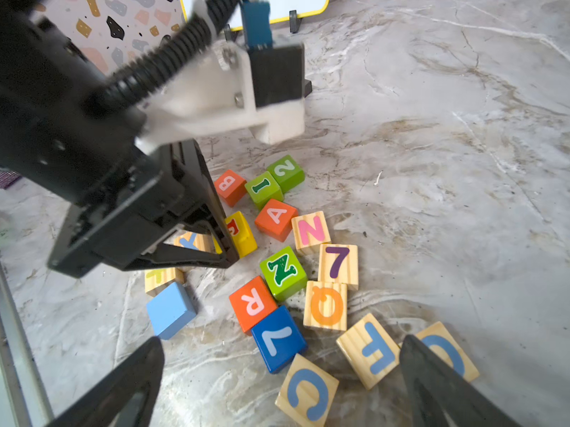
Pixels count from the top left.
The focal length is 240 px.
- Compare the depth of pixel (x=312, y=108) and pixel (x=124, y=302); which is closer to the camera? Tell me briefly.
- Closer: pixel (x=124, y=302)
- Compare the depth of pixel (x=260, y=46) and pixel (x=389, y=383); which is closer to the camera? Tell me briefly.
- Closer: pixel (x=260, y=46)
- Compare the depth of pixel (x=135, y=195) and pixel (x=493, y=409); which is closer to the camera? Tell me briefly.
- Closer: pixel (x=493, y=409)
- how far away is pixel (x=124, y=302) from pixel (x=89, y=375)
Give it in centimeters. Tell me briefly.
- That's roughly 5.4 cm.
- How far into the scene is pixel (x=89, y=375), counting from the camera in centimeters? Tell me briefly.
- Around 19.2 cm.
